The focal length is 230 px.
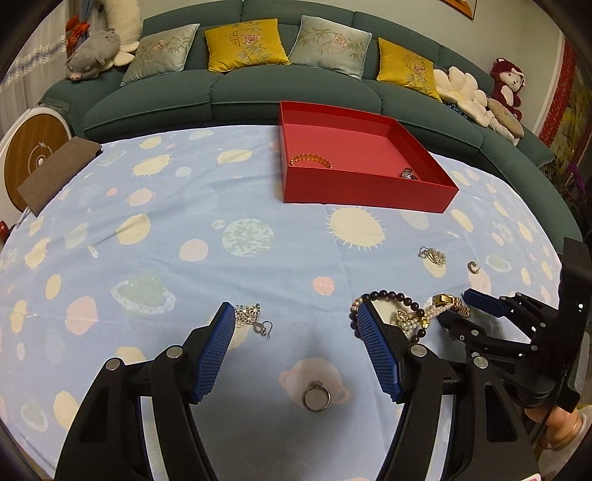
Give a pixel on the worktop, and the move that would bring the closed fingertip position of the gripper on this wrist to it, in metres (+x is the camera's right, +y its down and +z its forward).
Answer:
[148, 259], offset (-0.146, -0.024, 0.061)

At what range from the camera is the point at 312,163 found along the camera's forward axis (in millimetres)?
313

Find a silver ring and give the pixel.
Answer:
[315,395]

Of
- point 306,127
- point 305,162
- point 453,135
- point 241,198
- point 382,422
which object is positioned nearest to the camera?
point 382,422

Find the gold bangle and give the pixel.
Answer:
(311, 162)

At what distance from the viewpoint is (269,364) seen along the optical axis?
0.500 ft

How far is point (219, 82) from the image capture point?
70.8cm

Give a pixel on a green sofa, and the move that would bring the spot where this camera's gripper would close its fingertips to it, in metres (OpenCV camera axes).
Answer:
(259,85), offset (-0.146, -0.665, 0.585)

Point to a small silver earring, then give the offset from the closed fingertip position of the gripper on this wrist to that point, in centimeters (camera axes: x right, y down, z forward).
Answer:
(254, 318), offset (-3.4, 2.0, 4.2)

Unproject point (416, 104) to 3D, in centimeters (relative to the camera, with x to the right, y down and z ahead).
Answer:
(55.7, -67.9, 81.3)

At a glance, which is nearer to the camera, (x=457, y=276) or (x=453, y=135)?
(x=457, y=276)

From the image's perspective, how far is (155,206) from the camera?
0.765 feet

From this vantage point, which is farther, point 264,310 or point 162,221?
point 162,221

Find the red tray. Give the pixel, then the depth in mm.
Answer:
(366, 192), 253 mm

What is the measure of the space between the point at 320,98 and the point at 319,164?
64.0 centimetres

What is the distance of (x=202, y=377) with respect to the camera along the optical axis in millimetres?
69

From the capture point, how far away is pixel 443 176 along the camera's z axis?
0.922 feet

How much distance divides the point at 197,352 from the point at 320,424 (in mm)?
113

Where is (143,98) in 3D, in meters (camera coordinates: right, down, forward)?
(-0.647, -0.631, 0.642)

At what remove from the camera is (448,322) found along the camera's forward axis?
0.172 meters

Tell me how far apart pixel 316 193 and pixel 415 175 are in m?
0.212

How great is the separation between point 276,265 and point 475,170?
57.5 centimetres

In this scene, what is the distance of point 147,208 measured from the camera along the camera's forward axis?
22.9 centimetres
